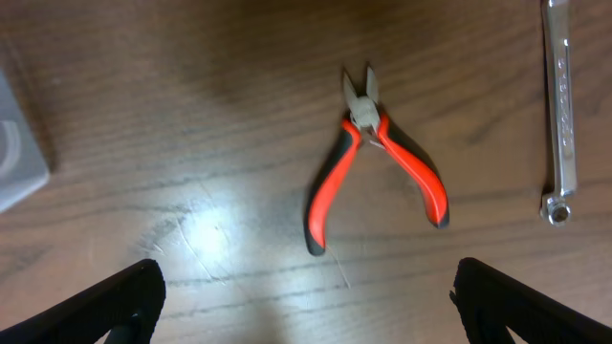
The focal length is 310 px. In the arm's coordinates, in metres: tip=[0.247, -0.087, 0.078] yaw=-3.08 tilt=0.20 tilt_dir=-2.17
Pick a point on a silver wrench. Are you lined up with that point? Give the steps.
Silver wrench: pixel (556, 211)
Going straight down, the gripper lands at: (284, 188)
Offset right in the picture: about 0.173 m
Offset up in the picture: about -0.018 m
Picture right, in the arm's axes = (cos(yaw), sin(yaw)) = (cos(-3.08), sin(-3.08)) = (-0.998, -0.062)
Picture up, in the arm's axes = (-sin(yaw), cos(yaw)) = (0.062, -0.998)
Move = offset right * picture right + offset up * picture up = 0.173 * (-0.998, -0.062) + (-0.018) * (0.062, -0.998) = (-0.174, 0.007) m
Goal = tip + move = (0.247, -0.087) + (-0.174, 0.007) = (0.073, -0.080) m
Length of the move = sqrt((-0.174)^2 + 0.007^2) = 0.174 m
Lined up (within 0.02 m)? 0.174 >= 0.02, so no
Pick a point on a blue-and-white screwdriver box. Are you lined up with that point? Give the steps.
Blue-and-white screwdriver box: pixel (24, 170)
Going straight down, the gripper lands at: (284, 188)
Offset right in the picture: about -0.139 m
Offset up in the picture: about 0.016 m
Picture right, in the arm's axes = (cos(yaw), sin(yaw)) = (cos(-3.08), sin(-3.08)) = (-0.998, -0.062)
Picture up, in the arm's axes = (-sin(yaw), cos(yaw)) = (0.062, -0.998)
Move = offset right * picture right + offset up * picture up = -0.139 * (-0.998, -0.062) + 0.016 * (0.062, -0.998) = (0.140, -0.007) m
Goal = tip + move = (0.247, -0.087) + (0.140, -0.007) = (0.387, -0.094) m
Length of the move = sqrt(0.140^2 + (-0.007)^2) = 0.140 m
Lined up (within 0.02 m)? 0.140 >= 0.02, so no
